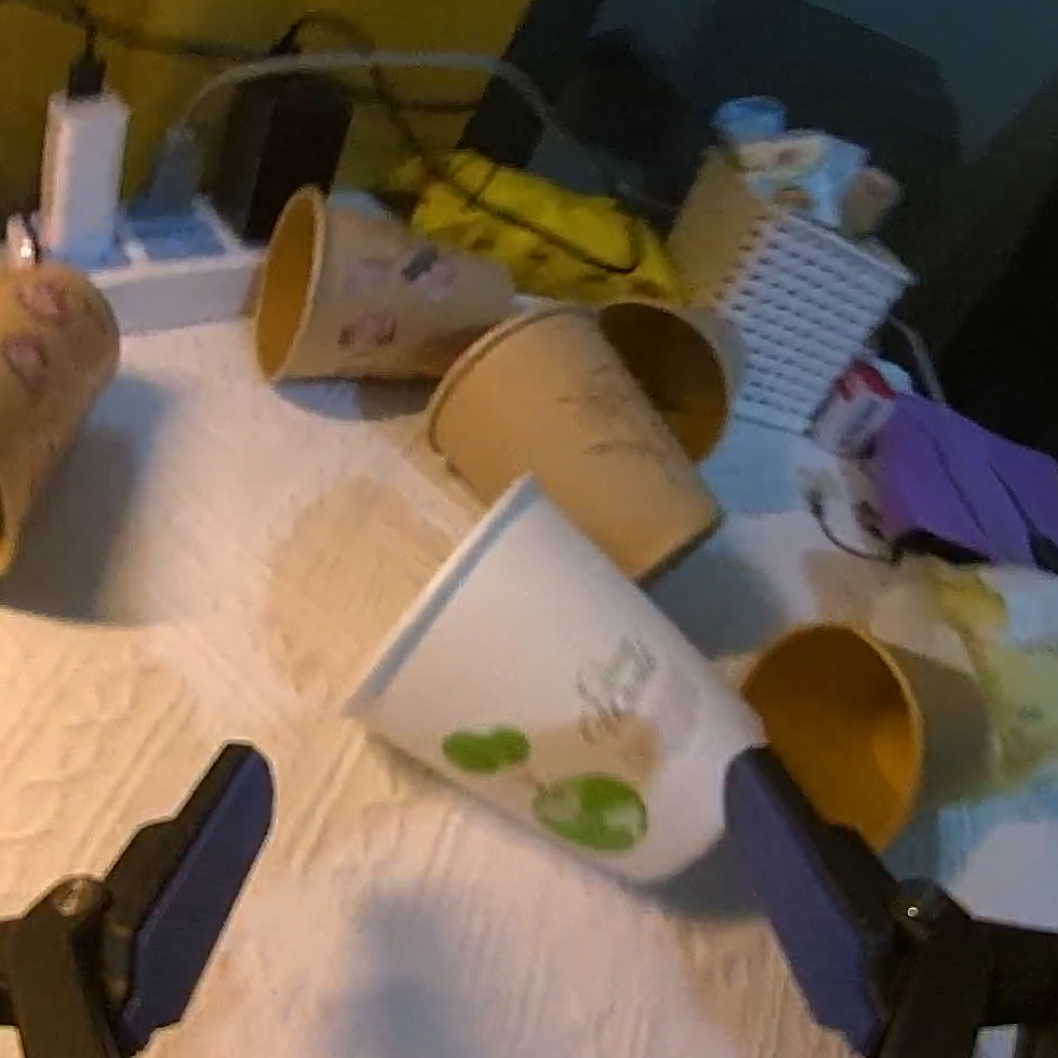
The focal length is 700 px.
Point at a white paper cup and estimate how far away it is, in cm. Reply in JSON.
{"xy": [532, 675], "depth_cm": 13.4}
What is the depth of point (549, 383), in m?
0.194
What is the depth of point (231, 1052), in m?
0.113
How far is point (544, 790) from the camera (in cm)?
14.0
